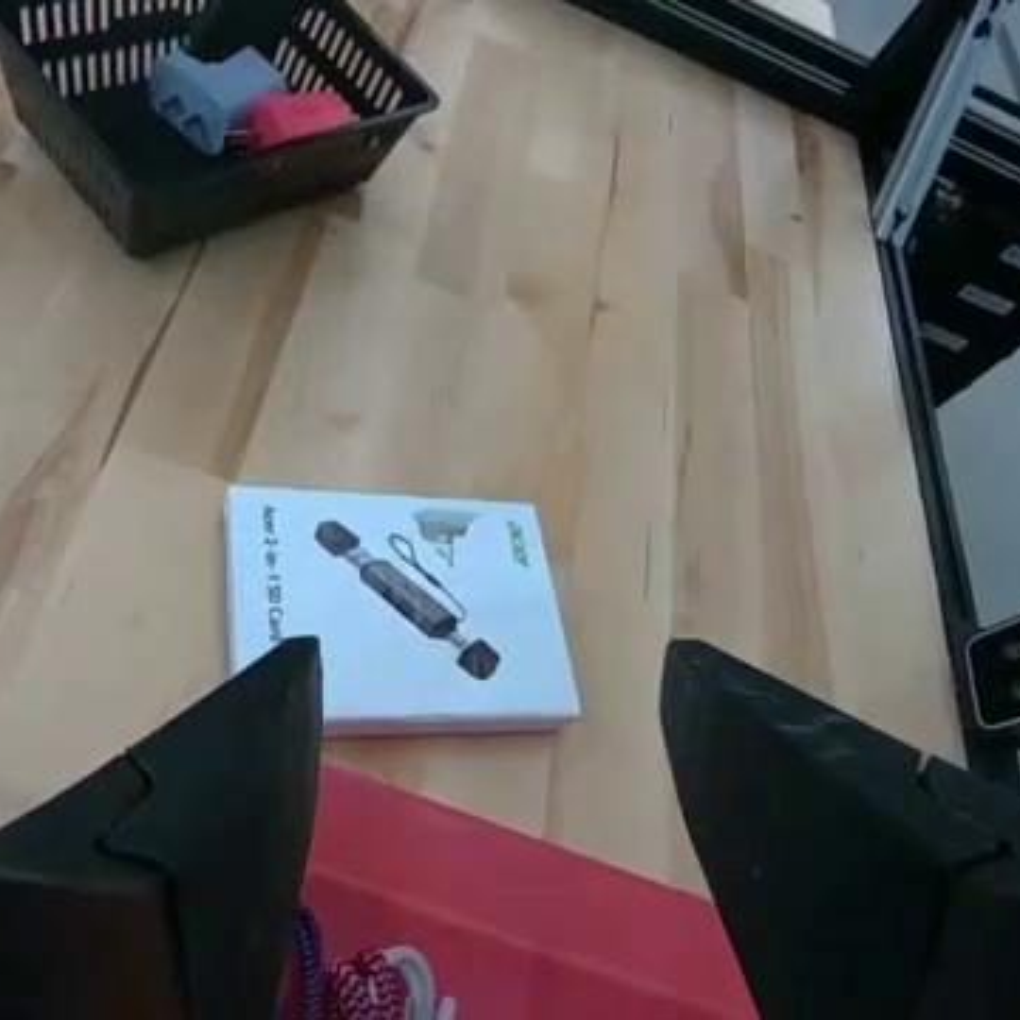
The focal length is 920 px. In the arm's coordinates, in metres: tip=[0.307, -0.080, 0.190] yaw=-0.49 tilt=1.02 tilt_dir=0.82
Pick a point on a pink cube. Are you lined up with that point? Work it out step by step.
Pink cube: pixel (298, 114)
Going straight down, the gripper lands at: (196, 952)
Gap right in the image ~ -0.011 m, after correcting for the viewing angle (in raw pixels, the point is right of the landing spot)
Gap up in the image ~ 0.315 m
Image right, in the arm's axes = (cos(yaw), sin(yaw)) = (cos(-0.49), sin(-0.49)) = (0.882, -0.471)
Image up, in the arm's axes = (-sin(yaw), cos(yaw)) = (0.471, 0.882)
Move = gap right * image right + gap up * image up = -0.011 * (0.882, -0.471) + 0.315 * (0.471, 0.882) = (0.139, 0.283) m
New position = tip + move = (0.307, -0.080) + (0.139, 0.283) = (0.446, 0.203) m
Length of the move = sqrt(0.139**2 + 0.283**2) = 0.315 m
Lined up (within 0.02 m)? 0.315 >= 0.02, so no
